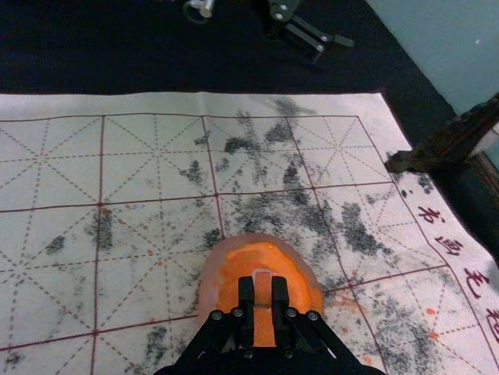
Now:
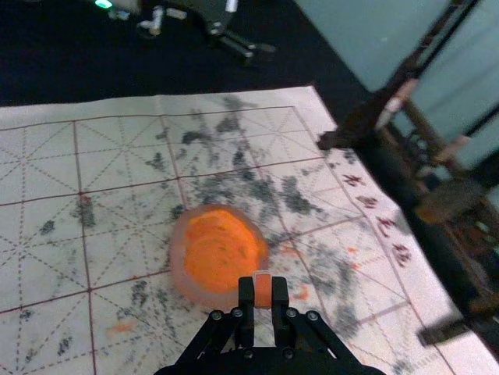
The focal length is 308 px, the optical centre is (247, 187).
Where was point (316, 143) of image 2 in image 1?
[385, 163]
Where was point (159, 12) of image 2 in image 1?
out of view
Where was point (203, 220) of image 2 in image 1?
[243, 254]
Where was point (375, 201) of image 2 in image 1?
[460, 246]
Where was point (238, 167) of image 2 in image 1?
[290, 187]
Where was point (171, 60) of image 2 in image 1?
[219, 53]
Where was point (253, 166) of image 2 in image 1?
[308, 187]
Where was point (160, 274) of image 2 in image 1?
[184, 320]
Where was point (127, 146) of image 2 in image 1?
[160, 150]
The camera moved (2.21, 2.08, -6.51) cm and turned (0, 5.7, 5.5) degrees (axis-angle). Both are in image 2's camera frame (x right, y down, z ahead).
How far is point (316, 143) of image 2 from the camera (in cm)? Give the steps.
In image 1: (385, 163)
Lens distortion: small
Corrected for the turn = (385, 163) rotated by (0, -5.7, -5.5) degrees = (347, 153)
Parallax in x = 347 - 316 = 31 px
Pixels from centre = 347 - 247 = 100 px
Depth = (focal length · move right - pixels from centre · move ahead) / parallax = (308 · 2.21 - 100 · (-6.51)) / 31 = (680.68 - (-651)) / 31 = 1331.68 / 31 = 43.0 cm
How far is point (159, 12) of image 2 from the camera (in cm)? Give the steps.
In image 1: out of view, so can't triangulate
Estimated depth ≈ 30.7 cm
